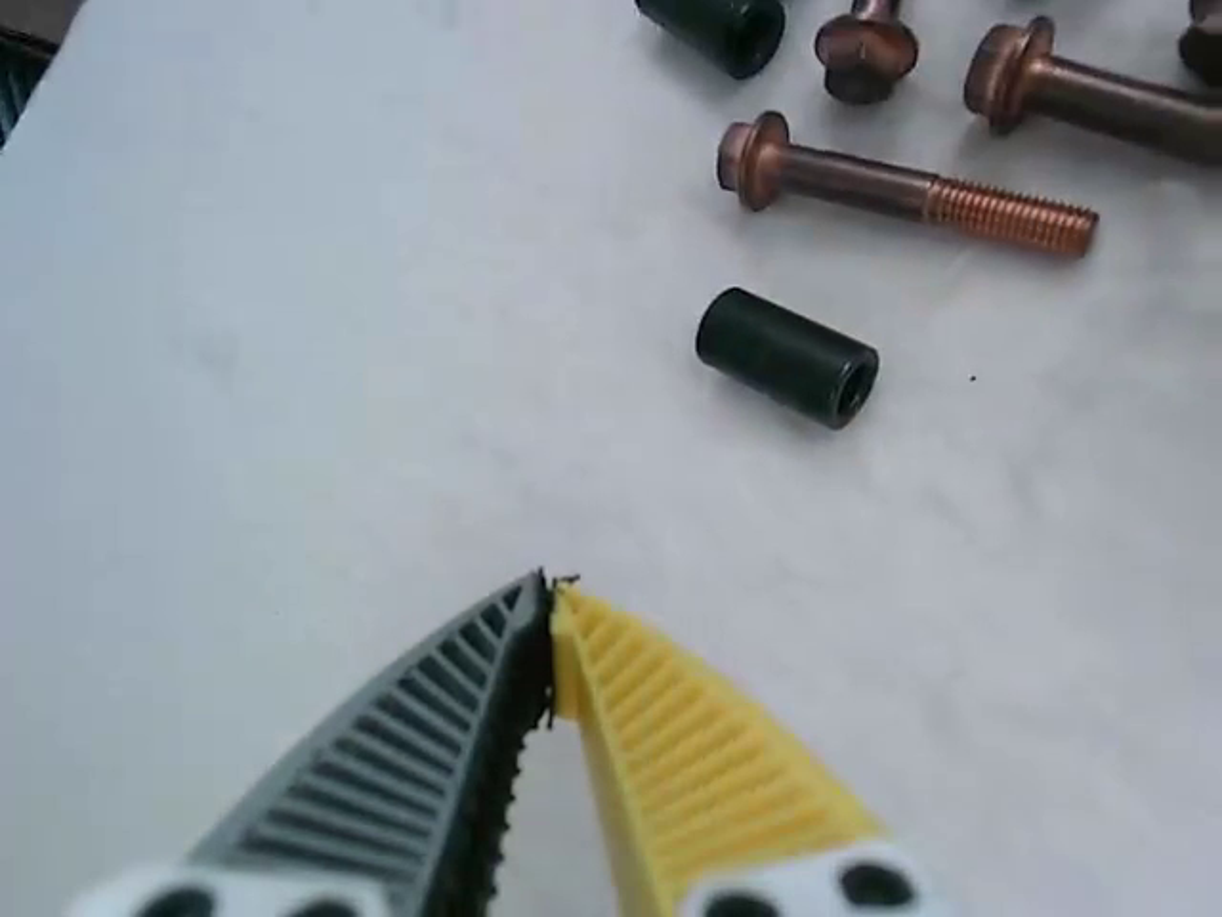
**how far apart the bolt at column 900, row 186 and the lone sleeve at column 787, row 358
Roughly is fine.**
42 mm

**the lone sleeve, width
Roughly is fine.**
18 mm

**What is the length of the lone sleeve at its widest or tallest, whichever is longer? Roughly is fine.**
40 mm

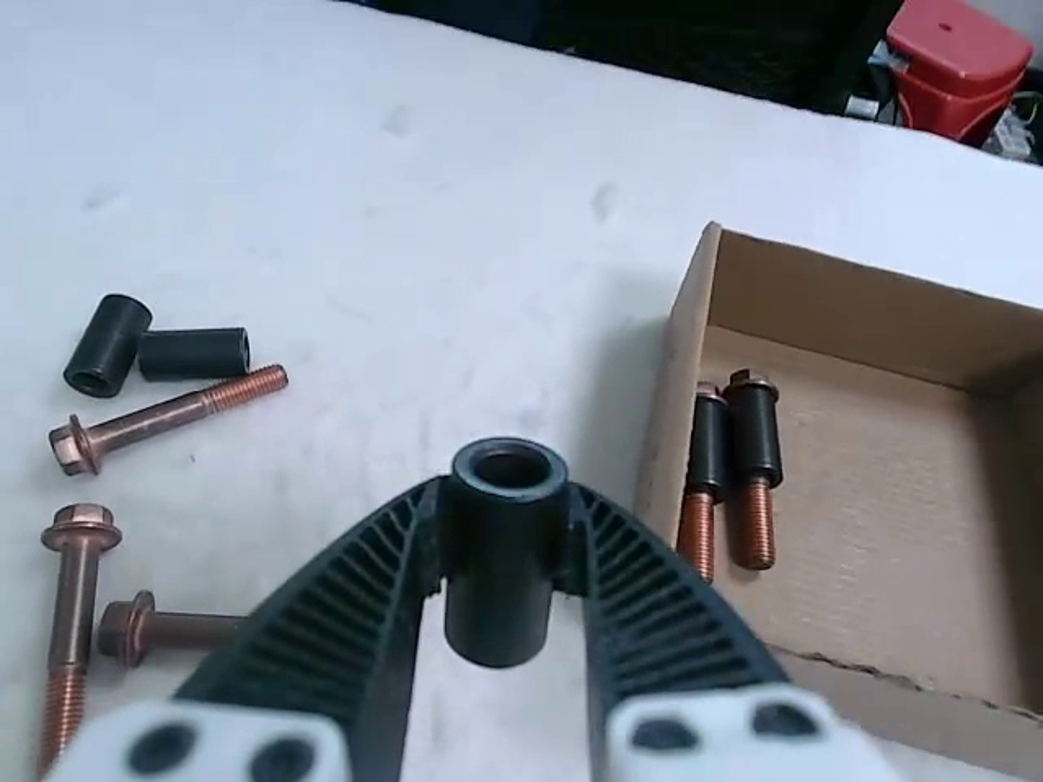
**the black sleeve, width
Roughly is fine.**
21 mm

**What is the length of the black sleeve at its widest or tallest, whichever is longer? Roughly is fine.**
42 mm

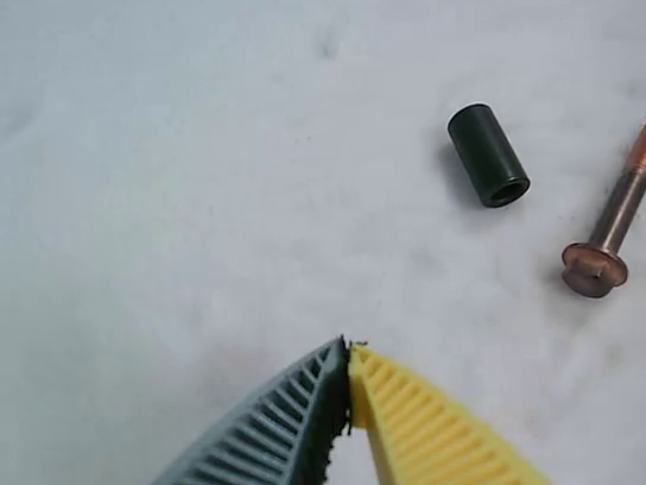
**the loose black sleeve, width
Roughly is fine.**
18 mm

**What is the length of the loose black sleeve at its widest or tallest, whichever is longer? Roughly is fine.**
38 mm

